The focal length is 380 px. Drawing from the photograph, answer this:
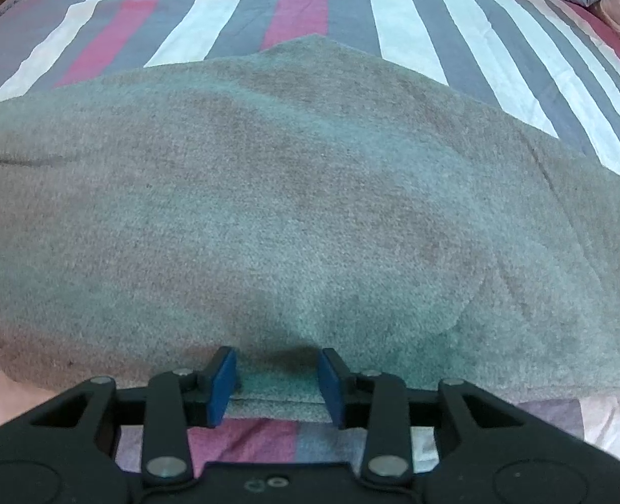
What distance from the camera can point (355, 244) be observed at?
159 millimetres

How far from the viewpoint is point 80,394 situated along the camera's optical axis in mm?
78

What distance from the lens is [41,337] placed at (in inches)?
5.18

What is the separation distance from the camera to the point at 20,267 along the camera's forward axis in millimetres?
147

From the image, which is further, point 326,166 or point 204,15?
point 204,15

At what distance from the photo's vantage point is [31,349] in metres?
0.131

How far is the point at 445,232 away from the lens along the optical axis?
16.4 centimetres

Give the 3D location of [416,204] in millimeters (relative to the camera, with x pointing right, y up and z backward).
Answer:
(50, 23, -169)

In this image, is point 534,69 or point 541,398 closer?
point 541,398

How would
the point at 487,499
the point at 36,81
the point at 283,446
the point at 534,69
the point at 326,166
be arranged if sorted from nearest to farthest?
the point at 487,499 < the point at 283,446 < the point at 326,166 < the point at 36,81 < the point at 534,69

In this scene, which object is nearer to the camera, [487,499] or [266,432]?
[487,499]

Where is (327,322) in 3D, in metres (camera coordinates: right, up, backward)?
(0.007, -0.028, -0.146)

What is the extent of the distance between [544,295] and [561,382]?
0.045 metres

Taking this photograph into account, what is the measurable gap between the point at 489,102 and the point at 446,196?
0.560ft

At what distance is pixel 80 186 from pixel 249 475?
0.576 ft

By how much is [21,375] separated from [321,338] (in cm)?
14.2

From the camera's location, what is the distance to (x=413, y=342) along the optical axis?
148mm

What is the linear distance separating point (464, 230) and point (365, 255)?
5.2 cm

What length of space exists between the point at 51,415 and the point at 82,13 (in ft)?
1.691

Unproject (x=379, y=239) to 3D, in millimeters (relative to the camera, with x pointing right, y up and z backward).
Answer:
(30, 5, -161)

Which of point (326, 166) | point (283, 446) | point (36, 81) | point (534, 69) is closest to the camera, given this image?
point (283, 446)

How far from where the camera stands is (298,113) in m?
0.197

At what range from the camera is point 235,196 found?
0.169m
